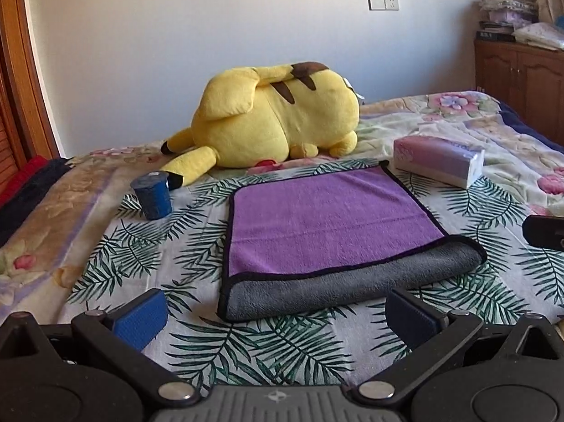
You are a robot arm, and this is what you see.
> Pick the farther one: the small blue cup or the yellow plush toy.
yellow plush toy
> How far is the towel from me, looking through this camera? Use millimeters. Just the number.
469
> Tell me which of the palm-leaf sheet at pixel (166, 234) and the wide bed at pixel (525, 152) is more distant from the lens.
wide bed
